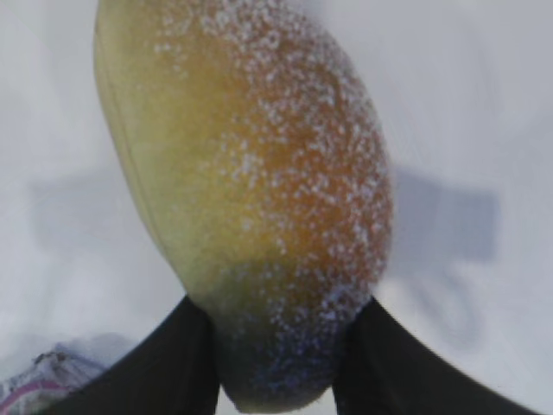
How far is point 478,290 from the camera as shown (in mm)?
141

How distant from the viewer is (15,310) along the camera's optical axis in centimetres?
15.4

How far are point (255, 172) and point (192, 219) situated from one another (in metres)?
0.015

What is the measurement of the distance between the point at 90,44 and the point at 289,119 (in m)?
0.098

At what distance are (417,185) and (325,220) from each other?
0.238ft

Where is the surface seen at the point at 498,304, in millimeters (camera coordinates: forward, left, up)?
(141, -73, -38)

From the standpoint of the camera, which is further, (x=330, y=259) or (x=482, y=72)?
(x=482, y=72)

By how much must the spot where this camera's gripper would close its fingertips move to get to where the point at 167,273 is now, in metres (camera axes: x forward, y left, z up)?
(0.027, 0.037, -0.003)

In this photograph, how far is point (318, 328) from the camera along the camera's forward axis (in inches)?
3.26

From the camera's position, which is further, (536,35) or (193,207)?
(536,35)

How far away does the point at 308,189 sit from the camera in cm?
7.4

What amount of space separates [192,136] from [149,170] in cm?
1.1

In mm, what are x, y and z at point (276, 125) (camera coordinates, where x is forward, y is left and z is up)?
(73, 0, 11)

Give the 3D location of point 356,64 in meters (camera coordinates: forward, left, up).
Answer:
(0.135, -0.025, 0.040)

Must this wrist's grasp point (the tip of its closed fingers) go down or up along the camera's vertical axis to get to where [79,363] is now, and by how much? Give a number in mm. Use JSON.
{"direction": "down", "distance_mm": 35}

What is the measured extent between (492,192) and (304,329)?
0.288 feet

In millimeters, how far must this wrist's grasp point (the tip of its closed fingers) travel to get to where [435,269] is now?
57

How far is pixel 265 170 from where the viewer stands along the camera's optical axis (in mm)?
73

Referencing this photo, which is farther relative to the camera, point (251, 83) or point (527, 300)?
point (527, 300)

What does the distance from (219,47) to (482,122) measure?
95mm

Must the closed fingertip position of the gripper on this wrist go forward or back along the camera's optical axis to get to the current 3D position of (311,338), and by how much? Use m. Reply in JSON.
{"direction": "back", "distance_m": 0.038}

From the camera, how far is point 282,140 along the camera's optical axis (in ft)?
0.240

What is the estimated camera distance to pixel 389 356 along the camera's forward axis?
7.5cm

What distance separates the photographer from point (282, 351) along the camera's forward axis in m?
0.083

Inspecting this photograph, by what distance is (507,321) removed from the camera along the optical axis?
5.56 inches
